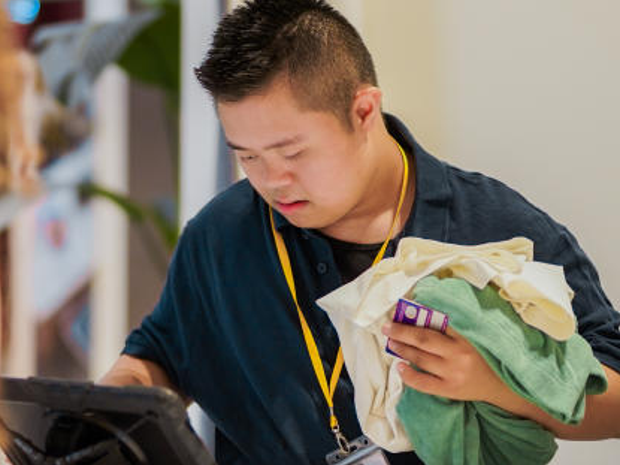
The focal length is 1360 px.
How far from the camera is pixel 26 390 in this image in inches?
66.3

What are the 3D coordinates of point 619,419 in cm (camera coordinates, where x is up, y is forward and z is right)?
(-28, 211, 46)

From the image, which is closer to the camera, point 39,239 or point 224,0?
point 224,0

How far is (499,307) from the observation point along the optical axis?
180cm

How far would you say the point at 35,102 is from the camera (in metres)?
6.88

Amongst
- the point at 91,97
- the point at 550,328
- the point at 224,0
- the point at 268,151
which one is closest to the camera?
the point at 550,328

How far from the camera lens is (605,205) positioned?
304cm

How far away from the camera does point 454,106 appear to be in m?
3.21

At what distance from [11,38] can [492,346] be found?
836mm

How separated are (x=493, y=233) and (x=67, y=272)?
512cm

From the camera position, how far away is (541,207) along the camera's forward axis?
3.12m

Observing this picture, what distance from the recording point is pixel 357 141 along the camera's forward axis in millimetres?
2369

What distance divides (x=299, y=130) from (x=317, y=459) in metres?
0.56

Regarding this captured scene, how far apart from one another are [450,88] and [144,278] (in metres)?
4.13

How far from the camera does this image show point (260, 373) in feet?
7.81

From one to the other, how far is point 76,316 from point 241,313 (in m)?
4.94

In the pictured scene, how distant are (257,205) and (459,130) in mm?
846

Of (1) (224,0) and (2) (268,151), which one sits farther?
(1) (224,0)

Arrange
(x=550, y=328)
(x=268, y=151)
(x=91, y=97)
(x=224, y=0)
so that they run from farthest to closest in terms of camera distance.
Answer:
(x=91, y=97) → (x=224, y=0) → (x=268, y=151) → (x=550, y=328)

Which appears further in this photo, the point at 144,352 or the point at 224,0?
the point at 224,0

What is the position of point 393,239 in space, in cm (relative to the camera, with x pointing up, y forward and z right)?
(-1, 238, 14)

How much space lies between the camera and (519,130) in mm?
3135

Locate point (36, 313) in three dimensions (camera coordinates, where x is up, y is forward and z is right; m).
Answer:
(-0.44, 7.30, -1.48)
